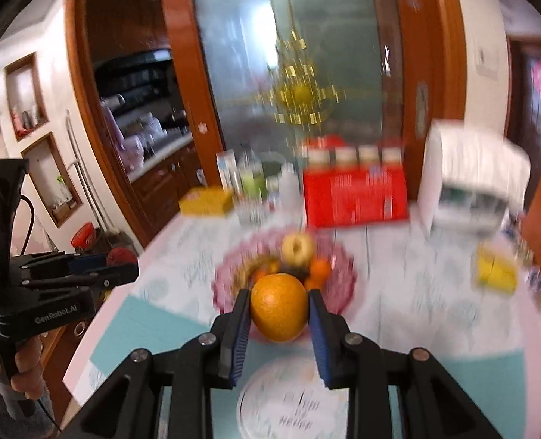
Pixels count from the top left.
Operator: Which of these is closer to the viewer: the tangerine at pixel (320, 269) or the red apple at pixel (121, 256)?
Robot: the red apple
Operator: Is the spot at pixel (203, 163) at a shallower depth than the yellow apple at pixel (298, 248)?
Robot: no
Operator: the depth at the spot at pixel (148, 274)?
Robot: roughly 56.7 cm
Operator: How far into the scene is the spot at pixel (229, 254), counting from the camera?
Robot: roughly 48.7 cm
Operator: is the camera less than 49 cm away from the spot at pixel (91, 253)
Robot: no
Operator: I need to know which of the spot at pixel (338, 263) and the spot at pixel (325, 133) is farther from the camera.
Robot: the spot at pixel (325, 133)
